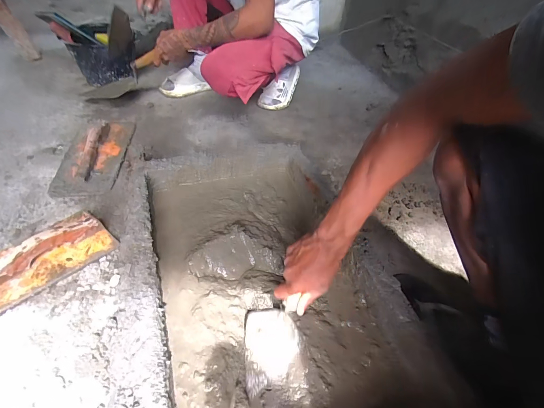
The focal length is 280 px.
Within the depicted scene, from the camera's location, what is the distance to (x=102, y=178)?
764mm

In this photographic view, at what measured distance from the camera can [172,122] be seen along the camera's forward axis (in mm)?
1021

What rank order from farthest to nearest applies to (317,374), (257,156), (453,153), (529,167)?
1. (257,156)
2. (317,374)
3. (453,153)
4. (529,167)

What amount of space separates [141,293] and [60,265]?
0.845 feet

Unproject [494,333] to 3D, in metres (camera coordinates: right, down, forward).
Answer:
(0.343, 0.200, 0.438)

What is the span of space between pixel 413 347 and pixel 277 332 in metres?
0.214

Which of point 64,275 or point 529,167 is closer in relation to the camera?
point 529,167

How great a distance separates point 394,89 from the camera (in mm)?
1346

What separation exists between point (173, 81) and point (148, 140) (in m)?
0.369

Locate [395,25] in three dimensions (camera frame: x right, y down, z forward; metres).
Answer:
(0.575, -0.829, 1.318)

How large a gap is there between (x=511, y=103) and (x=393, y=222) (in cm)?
53.6

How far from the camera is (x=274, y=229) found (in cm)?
64.9

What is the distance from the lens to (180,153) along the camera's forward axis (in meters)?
0.924

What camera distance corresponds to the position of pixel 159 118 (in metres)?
1.035

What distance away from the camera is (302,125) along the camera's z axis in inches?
42.59

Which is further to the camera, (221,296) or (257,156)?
(257,156)

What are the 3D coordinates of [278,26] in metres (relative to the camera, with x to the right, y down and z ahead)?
(0.019, -0.559, 0.889)

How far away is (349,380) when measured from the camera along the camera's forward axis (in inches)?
18.07

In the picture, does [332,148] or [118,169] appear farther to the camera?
[332,148]

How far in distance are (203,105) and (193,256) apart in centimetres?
75.3

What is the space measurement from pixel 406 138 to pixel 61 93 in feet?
4.434

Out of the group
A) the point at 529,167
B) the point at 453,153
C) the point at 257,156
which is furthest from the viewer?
the point at 257,156

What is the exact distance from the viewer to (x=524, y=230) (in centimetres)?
32.5
